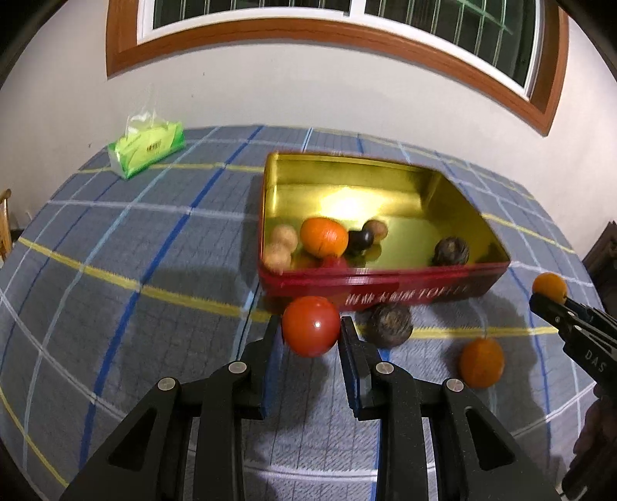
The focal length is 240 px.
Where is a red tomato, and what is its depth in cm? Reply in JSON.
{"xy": [311, 325], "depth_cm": 10.3}
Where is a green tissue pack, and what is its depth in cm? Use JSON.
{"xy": [149, 148], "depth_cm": 29.6}
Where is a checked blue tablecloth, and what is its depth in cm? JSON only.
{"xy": [135, 250], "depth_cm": 19.8}
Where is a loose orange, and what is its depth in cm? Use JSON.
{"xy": [481, 362], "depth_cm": 12.8}
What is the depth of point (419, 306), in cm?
19.0
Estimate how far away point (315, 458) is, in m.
0.108
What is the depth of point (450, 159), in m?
0.483
